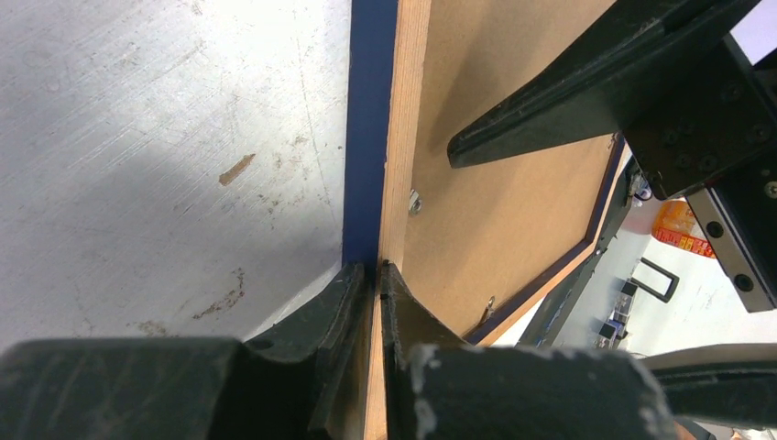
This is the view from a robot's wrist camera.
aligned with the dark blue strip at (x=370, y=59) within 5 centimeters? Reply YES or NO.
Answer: NO
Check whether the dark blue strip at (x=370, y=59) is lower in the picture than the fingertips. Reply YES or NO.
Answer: NO
